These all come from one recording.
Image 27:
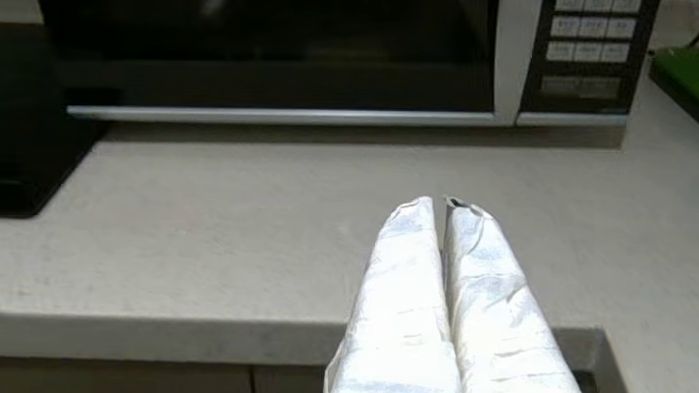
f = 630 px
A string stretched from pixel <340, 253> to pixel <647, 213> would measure 23.9 centimetres.
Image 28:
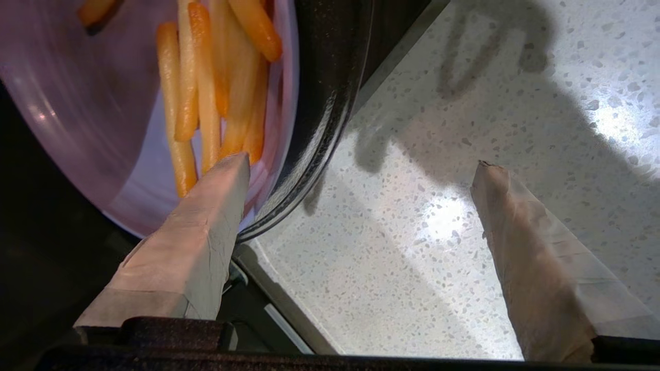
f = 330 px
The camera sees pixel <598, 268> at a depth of 8.1 centimetres.
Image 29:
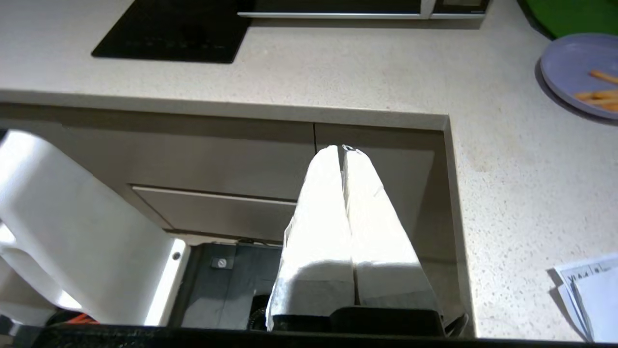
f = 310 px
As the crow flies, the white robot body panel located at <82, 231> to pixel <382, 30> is 60.4 centimetres.
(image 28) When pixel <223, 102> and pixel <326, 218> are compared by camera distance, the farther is pixel <326, 218>.
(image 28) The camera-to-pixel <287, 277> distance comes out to 29.3 centimetres.
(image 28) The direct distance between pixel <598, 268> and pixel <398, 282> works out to 16.6 centimetres.
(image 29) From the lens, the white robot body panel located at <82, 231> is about 30.0 centimetres away.
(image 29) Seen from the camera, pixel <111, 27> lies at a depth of 72.0 centimetres.
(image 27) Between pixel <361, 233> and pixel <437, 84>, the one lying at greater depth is pixel <437, 84>.
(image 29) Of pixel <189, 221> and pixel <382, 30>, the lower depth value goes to pixel <382, 30>.
